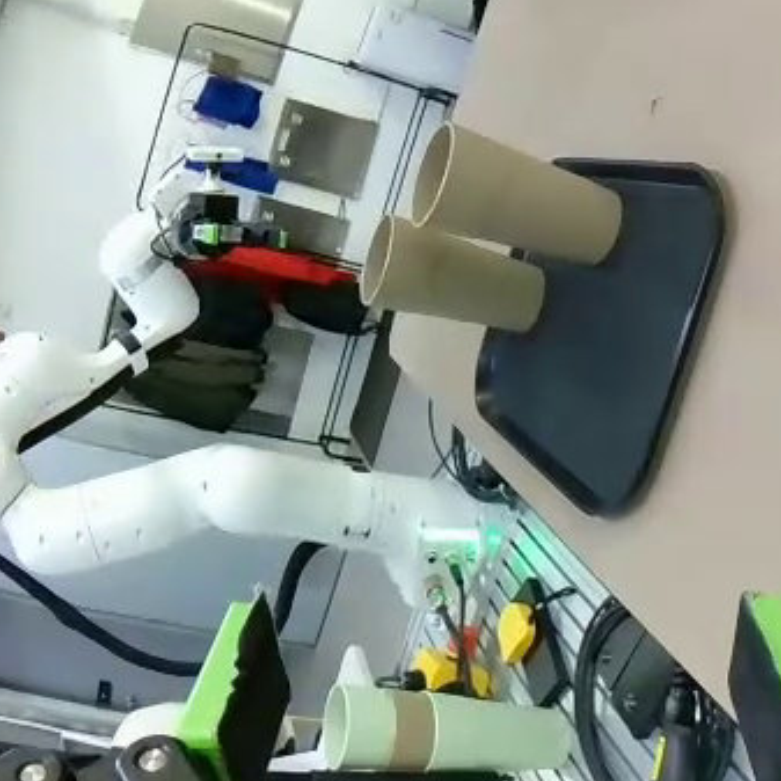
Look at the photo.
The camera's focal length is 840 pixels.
the tan cup at (x=485, y=191) maximum length	17.1 cm
the tan cup at (x=485, y=191) grasp width	6.9 cm
depth to the tan cup at (x=485, y=191)	61.6 cm
